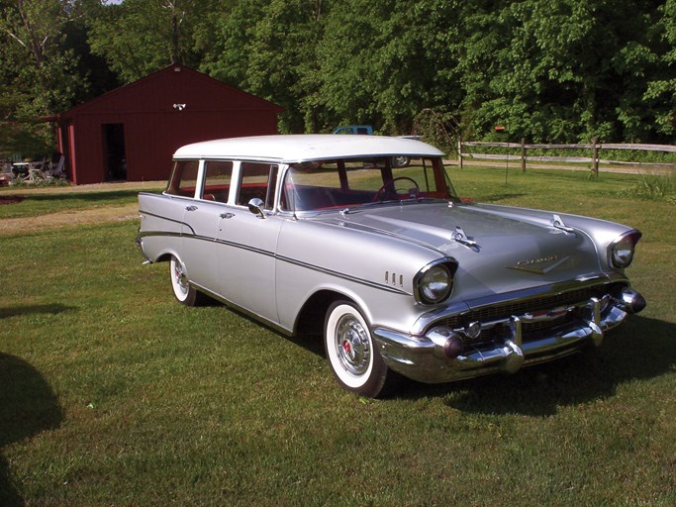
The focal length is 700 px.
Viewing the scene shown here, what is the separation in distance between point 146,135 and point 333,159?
22656mm

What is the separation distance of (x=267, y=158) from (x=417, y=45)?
3373 centimetres

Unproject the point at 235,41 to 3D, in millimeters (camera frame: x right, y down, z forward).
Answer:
(-7140, -14726, 48500)

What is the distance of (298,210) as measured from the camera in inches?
194

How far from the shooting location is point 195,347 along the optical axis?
543 cm

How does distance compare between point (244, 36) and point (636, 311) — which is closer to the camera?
point (636, 311)

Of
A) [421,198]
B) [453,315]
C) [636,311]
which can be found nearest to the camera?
[453,315]

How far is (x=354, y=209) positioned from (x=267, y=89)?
44.4 m

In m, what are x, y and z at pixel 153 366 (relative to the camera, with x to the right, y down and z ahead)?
(-1.31, 0.81, 4.98)

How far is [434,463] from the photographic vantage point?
3463mm

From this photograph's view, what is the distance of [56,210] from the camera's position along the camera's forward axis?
16.4 metres

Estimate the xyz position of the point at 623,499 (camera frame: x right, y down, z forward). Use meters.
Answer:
(1.26, 1.09, 3.10)

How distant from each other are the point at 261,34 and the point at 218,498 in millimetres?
45660

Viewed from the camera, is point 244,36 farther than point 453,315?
Yes

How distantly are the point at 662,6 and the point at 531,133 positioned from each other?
7.42 m

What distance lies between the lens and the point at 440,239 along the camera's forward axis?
4168mm

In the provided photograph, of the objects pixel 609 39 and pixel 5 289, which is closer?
pixel 5 289

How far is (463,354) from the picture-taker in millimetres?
3826

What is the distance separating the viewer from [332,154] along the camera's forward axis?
17.1 feet

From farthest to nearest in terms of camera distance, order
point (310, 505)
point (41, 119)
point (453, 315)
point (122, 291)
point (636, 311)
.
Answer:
point (41, 119) > point (122, 291) > point (636, 311) > point (453, 315) > point (310, 505)

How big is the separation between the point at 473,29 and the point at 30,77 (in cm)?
2504

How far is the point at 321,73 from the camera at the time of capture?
43562 millimetres

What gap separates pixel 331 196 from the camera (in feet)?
16.8
